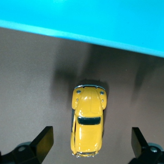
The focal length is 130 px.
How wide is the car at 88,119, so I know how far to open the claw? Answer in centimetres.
I'd say 4.3 centimetres.
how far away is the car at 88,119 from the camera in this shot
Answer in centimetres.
18.0 centimetres from the camera.
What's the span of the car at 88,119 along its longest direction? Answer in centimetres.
Best guess, 10.3 centimetres.
